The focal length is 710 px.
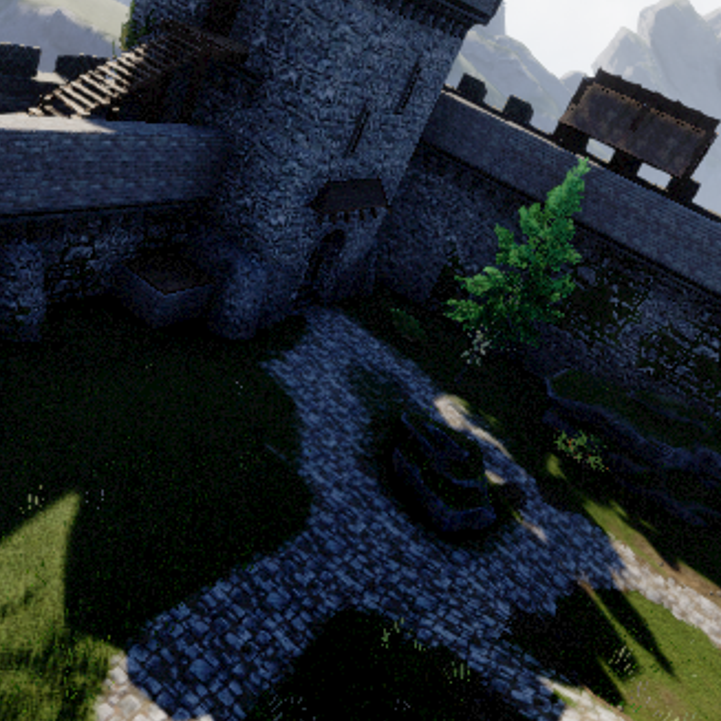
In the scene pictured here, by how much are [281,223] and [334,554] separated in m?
13.0

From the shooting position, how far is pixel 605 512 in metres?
28.0

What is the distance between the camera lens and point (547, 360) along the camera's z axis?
37396mm

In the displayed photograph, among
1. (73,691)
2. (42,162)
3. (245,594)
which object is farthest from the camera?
(42,162)

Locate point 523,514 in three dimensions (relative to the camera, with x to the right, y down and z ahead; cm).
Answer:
(556, 526, 2519)

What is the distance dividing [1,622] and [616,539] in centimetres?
2073

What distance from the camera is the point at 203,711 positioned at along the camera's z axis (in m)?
14.3

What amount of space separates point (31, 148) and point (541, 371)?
2716cm

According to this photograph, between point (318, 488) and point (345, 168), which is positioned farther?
point (345, 168)

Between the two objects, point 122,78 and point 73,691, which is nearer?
point 73,691

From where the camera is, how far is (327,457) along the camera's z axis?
23.2 metres

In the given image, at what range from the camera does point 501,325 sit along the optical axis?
29.0 m

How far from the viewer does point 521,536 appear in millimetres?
23980

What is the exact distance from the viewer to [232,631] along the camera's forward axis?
1616 cm

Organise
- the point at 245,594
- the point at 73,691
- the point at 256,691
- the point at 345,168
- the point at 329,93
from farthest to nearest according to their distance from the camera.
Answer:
the point at 345,168, the point at 329,93, the point at 245,594, the point at 256,691, the point at 73,691

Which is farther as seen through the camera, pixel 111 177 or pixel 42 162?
pixel 111 177

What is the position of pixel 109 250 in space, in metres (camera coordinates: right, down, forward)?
(-9.15, -4.05, 24.83)

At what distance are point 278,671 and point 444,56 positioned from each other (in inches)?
991

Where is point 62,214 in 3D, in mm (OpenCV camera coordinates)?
(-9443, -4644, 21498)

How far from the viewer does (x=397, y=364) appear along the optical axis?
31.2m

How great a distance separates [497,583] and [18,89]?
21.5 metres

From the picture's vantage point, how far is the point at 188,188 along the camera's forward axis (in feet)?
84.6

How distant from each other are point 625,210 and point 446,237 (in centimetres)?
907
